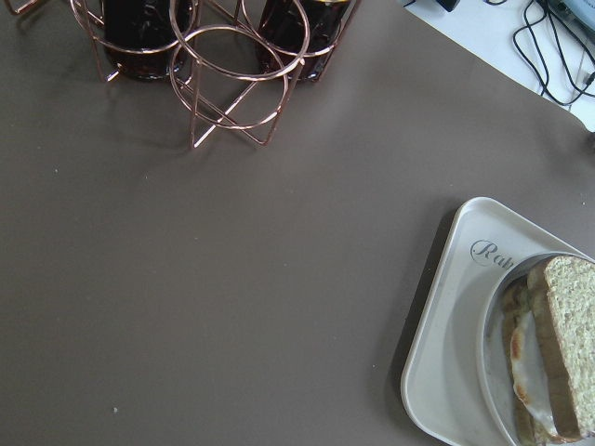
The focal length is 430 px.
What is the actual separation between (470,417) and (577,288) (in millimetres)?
141

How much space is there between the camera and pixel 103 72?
356 millimetres

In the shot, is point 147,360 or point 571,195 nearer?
point 147,360

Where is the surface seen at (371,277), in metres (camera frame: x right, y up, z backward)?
(0.063, -0.044, -0.370)

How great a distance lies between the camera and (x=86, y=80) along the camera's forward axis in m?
0.350

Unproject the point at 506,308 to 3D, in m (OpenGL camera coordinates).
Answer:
(0.183, -0.073, -0.380)

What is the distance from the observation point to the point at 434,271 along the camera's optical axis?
38.8cm

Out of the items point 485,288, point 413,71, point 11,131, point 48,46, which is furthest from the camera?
point 413,71

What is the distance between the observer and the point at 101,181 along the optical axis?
0.331 m

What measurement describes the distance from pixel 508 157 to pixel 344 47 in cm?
20.3

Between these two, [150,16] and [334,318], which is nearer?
[150,16]

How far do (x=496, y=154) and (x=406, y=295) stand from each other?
7.45 inches

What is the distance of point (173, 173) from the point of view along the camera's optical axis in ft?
1.143

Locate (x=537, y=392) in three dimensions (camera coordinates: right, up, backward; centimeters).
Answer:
(19.2, -13.4, -34.5)

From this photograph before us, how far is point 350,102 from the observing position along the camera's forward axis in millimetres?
415

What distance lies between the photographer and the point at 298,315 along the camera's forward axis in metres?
0.343

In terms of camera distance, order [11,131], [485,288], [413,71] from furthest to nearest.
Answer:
1. [413,71]
2. [485,288]
3. [11,131]

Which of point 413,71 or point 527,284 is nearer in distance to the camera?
point 527,284

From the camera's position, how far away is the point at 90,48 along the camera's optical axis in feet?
1.174

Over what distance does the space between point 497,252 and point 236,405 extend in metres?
0.275

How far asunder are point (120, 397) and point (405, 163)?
308 millimetres

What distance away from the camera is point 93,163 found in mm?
333

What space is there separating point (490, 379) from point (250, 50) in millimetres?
360
